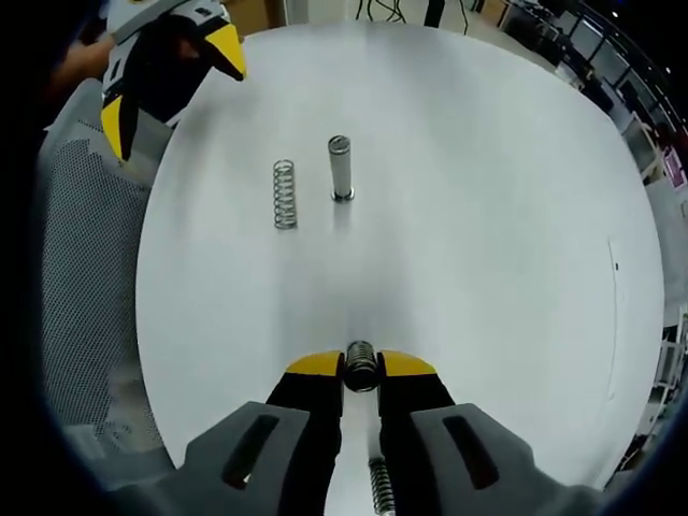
Depth to the spring near x=360, y=366, please. Give it in centimetres. 10.5 centimetres
Depth to the spot at x=406, y=161, please. Give it in centimetres. 16.9 centimetres
Depth to the spot at x=371, y=247, please. Give it in centimetres. 15.2 centimetres
Depth to the spot at x=238, y=340, please. Give it in centimetres. 13.6 centimetres
Depth to the spot at x=313, y=113, please. Give it in centimetres. 18.2 centimetres
